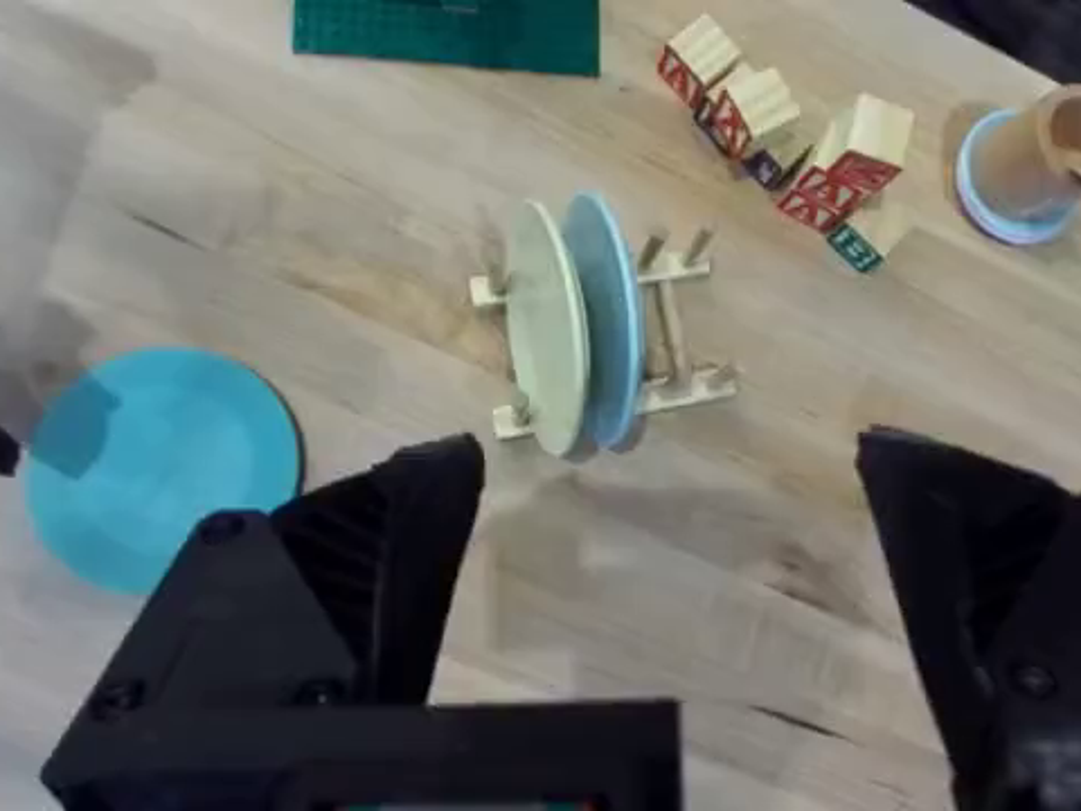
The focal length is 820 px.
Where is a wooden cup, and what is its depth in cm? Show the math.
Position in the image: (1073, 122)
Edges: (1024, 111), (1078, 199)
Span in the image = √((1078 − 1024)² + (199 − 111)²) = 103 px
True span ≈ 5.6 cm
Distance from the camera = focal length × true span / span in the image = 820 × 5.6 / 103 = 44.6 cm
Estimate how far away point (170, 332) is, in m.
0.40
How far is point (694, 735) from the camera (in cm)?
41.8
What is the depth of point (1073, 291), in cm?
50.1
